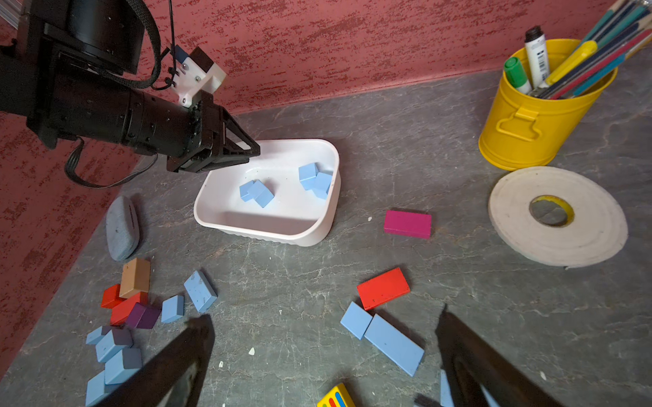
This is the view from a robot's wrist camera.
Checking: how far is the tape roll at pixel (x=582, y=229) from my camera right now, in centimeters? Roughly is fine. 26 centimetres
depth of point (x=456, y=334)
Report lengths in centimeters. Roughly is fine. 8 centimetres
Is it more than 48 centimetres from the camera to point (x=447, y=247)? Yes or no? No
How far away from the viewer does point (x=486, y=352) sit, in centimeters? Roughly is fine. 7 centimetres
how far between point (x=486, y=352) and the tape roll at pixel (x=582, y=229)
Report lengths in centimeters. Roughly is fine. 31 centimetres
Which is closer to where the photo was taken from, point (x=198, y=232) or point (x=436, y=224)? Point (x=436, y=224)
How far from the camera would you say point (x=525, y=191) is, in centimeters? Roughly is fine. 30 centimetres
Can you estimate how far point (x=198, y=232) is from point (x=525, y=191), in centimeters? Roughly is fine. 53 centimetres
